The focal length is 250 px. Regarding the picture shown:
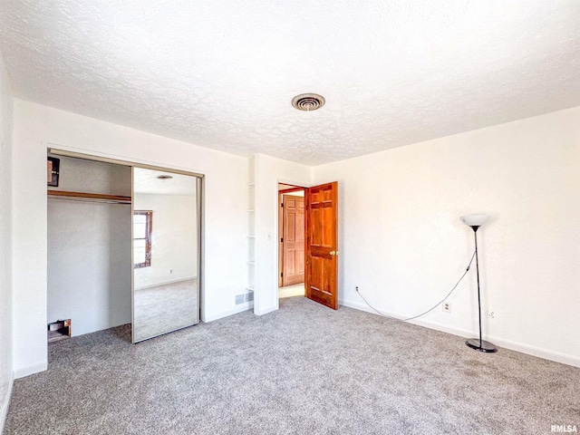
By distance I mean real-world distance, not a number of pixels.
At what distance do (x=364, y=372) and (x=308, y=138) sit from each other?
2.68m

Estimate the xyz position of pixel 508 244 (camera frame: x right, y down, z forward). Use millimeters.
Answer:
(2477, 303, 2787)

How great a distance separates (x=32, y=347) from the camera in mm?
2301

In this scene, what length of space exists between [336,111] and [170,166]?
2226 millimetres

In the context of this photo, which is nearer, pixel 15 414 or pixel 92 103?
pixel 15 414

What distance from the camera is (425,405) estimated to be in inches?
74.5

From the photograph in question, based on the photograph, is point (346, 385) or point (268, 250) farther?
point (268, 250)

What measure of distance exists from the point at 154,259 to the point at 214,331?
123 cm

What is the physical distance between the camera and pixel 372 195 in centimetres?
398

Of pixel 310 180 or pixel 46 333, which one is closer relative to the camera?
pixel 46 333

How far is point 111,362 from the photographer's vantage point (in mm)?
2494

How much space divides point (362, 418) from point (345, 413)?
116 millimetres

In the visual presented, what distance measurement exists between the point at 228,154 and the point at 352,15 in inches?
112

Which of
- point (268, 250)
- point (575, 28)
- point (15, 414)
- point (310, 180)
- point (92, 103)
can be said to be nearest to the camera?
point (575, 28)

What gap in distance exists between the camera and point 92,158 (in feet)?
8.81

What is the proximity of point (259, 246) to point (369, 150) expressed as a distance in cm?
226

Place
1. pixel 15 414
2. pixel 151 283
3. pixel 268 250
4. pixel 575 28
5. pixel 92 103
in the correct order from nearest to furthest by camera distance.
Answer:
pixel 575 28, pixel 15 414, pixel 92 103, pixel 151 283, pixel 268 250

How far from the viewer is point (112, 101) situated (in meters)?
2.29

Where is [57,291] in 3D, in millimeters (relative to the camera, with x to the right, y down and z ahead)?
(-2866, 911, 3037)

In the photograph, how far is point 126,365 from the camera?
2.45m

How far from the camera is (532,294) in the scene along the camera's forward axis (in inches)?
104

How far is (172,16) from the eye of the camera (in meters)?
1.36

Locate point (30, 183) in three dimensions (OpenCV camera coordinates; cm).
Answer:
(-244, -32, 232)
